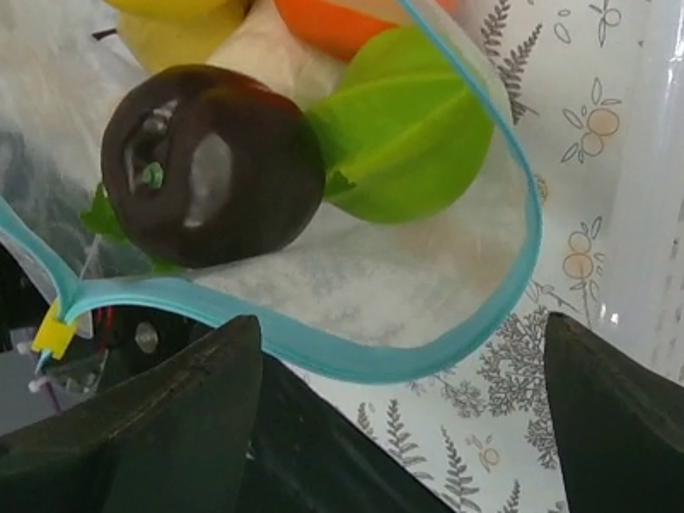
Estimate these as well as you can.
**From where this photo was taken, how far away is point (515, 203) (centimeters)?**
29.0cm

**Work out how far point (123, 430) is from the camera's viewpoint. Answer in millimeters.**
86mm

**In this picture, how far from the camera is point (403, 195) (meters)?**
0.225m

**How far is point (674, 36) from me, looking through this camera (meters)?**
0.152m

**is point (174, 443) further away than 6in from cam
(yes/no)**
No

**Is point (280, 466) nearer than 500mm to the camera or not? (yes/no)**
Yes

